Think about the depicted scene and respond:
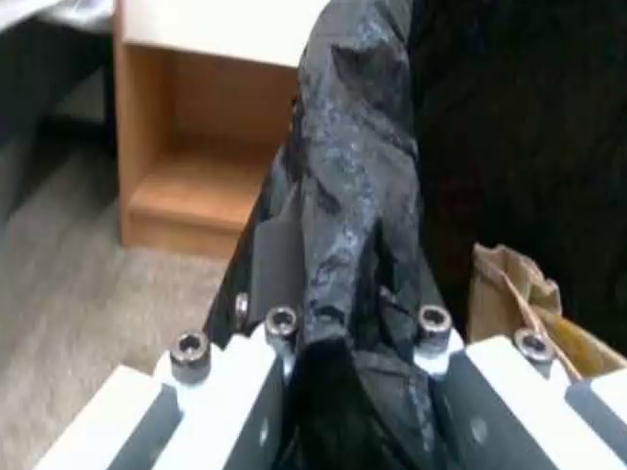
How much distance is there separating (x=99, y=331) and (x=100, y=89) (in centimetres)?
54.4

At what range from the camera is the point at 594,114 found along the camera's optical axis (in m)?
0.20

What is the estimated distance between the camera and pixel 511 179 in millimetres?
224

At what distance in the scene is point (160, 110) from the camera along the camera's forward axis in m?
0.90

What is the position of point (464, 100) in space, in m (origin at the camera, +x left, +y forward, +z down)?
(-0.062, 0.197, -0.042)

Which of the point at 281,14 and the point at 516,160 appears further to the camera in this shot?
the point at 281,14

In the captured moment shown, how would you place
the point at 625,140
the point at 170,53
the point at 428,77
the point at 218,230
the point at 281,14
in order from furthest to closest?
the point at 170,53
the point at 218,230
the point at 281,14
the point at 625,140
the point at 428,77

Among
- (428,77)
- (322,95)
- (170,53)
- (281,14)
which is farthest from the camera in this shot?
(170,53)

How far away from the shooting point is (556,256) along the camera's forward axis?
23.8cm

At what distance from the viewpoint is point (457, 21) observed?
167 mm

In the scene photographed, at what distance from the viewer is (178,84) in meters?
1.01

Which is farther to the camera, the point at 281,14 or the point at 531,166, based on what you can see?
the point at 281,14

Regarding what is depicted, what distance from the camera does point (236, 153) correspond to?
3.221 feet

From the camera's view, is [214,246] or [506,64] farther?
[214,246]

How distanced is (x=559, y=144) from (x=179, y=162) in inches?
31.42

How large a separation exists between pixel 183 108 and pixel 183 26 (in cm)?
38.1

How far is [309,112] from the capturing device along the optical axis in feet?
0.38

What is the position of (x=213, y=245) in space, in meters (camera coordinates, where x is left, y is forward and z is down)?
(0.174, 0.801, 0.013)

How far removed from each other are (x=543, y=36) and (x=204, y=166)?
793mm

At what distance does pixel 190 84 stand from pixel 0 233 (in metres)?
0.44

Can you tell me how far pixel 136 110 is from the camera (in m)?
0.76

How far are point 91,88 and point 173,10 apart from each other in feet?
1.55

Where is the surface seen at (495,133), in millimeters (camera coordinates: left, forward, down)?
(-80, 210, -34)
